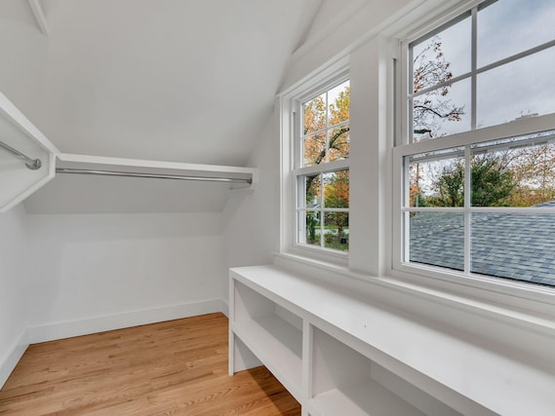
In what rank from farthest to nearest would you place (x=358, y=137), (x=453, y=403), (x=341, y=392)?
(x=358, y=137) → (x=341, y=392) → (x=453, y=403)

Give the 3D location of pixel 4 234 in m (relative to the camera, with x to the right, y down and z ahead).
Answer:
(-1.78, 0.17, 2.01)

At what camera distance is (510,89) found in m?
1.11

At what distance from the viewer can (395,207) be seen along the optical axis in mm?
1473

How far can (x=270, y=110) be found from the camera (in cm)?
242

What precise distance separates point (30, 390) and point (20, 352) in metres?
0.56

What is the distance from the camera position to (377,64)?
4.87 feet

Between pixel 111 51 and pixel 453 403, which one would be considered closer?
pixel 453 403

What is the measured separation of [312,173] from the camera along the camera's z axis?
207 cm

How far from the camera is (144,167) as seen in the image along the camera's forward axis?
2.28 meters

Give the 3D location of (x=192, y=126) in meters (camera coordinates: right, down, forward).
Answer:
(-0.65, -0.62, 2.37)

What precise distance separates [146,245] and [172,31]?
1941mm

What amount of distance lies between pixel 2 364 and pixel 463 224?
106 inches

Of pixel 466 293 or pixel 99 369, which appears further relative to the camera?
pixel 99 369

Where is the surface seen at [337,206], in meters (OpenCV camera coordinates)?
(0.37, -0.01, 1.91)

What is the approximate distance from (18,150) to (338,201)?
1728 millimetres

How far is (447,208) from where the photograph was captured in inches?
50.3

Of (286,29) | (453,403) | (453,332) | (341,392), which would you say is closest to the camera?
(453,403)

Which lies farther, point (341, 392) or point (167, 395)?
point (167, 395)

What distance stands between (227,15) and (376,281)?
163cm

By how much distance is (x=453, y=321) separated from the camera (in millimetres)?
1153

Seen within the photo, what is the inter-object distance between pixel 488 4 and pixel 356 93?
0.60 metres

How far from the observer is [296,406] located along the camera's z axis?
1.76 meters
